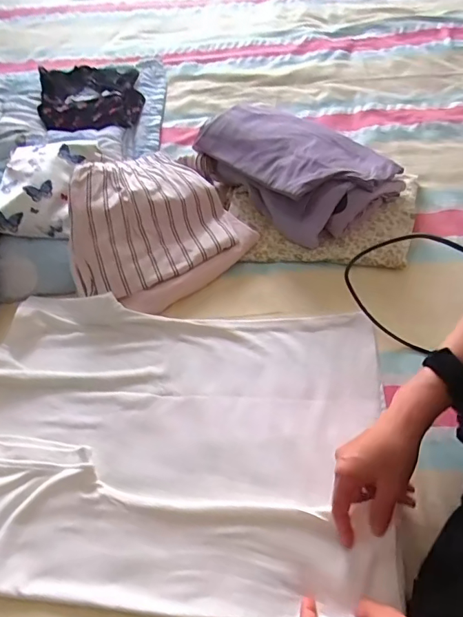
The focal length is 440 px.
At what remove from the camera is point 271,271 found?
66.2 centimetres

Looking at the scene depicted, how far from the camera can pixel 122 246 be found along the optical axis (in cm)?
63.2

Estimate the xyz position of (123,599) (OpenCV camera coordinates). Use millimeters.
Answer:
(-108, 292, 442)

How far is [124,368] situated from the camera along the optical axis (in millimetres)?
587

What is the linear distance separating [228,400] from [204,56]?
817mm

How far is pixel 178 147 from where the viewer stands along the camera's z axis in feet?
2.694

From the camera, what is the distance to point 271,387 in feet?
1.827

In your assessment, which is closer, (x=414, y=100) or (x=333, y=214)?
(x=333, y=214)

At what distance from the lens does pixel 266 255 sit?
2.185 feet

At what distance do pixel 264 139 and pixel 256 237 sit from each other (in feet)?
0.494

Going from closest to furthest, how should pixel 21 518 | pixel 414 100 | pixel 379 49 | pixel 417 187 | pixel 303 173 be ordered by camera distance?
pixel 21 518 < pixel 303 173 < pixel 417 187 < pixel 414 100 < pixel 379 49

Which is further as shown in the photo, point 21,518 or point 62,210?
point 62,210

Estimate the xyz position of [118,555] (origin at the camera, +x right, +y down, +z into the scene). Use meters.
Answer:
(-0.120, 0.261, 0.466)

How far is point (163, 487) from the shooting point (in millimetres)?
495

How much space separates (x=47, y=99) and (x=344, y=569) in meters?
0.911

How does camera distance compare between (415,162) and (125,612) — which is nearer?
(125,612)

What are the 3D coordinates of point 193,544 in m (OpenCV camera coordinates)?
(-0.040, 0.249, 0.465)

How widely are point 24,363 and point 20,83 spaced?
24.18 inches

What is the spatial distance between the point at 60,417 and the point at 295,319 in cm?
32.9

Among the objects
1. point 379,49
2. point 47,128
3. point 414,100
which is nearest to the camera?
point 47,128

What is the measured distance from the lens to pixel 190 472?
50.0 cm

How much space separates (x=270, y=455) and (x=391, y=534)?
0.145 meters

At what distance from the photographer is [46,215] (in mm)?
661
